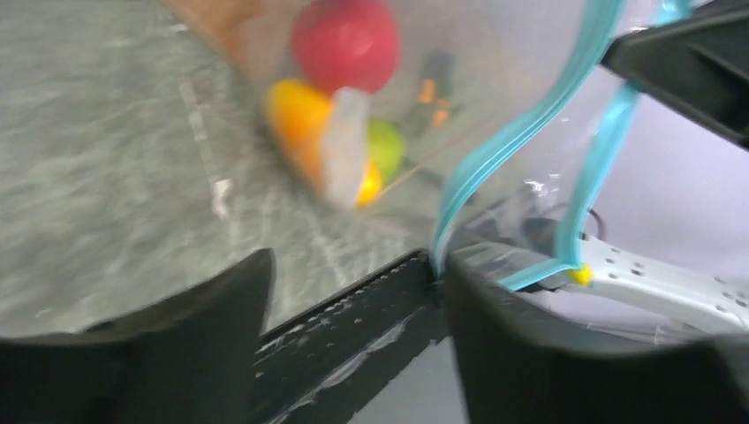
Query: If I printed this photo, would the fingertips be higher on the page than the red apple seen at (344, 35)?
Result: no
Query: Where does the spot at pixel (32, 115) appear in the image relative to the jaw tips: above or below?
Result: above
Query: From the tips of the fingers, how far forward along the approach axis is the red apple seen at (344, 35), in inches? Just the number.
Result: 6.6
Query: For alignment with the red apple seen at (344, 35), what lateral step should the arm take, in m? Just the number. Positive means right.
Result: -0.014
